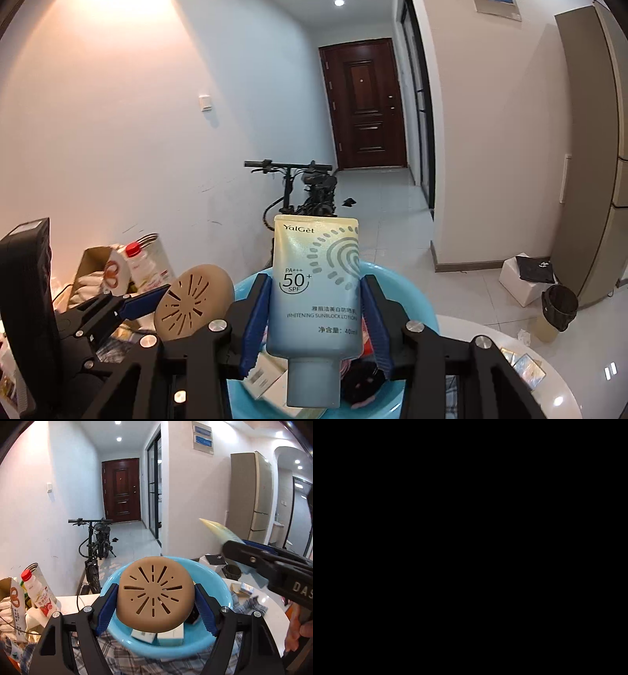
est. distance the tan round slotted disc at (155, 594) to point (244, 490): 67.5 inches
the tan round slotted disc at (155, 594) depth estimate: 4.1 inches
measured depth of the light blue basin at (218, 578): 11.3 inches
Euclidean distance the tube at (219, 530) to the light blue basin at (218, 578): 8.3 inches
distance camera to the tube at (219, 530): 4.8 inches
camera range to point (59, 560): 36.4 inches
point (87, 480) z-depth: 68.2 inches
